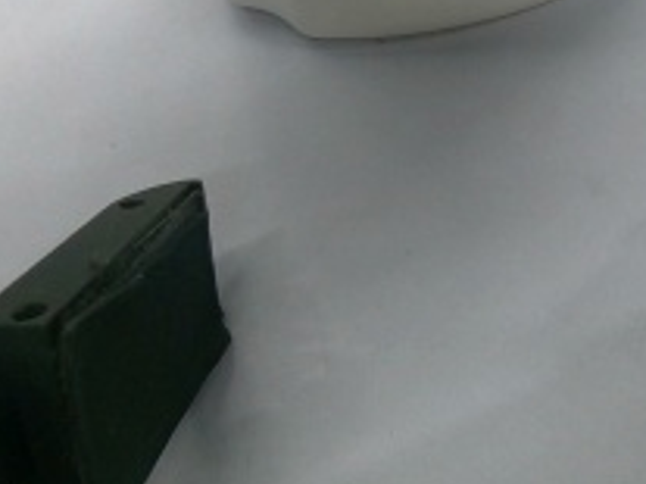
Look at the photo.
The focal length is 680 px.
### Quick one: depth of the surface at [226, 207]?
Approximately 0.116 meters.

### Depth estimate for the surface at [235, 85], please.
Depth: 0.125 meters.

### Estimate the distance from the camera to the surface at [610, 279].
Its depth is about 0.101 meters.

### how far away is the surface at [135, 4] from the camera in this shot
Looks like 0.136 meters.

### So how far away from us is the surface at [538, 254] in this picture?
Roughly 0.105 meters.

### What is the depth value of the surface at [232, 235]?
About 0.114 meters from the camera.

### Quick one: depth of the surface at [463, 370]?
Around 0.099 meters.

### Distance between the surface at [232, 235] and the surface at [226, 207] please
Just about 0.005 meters.

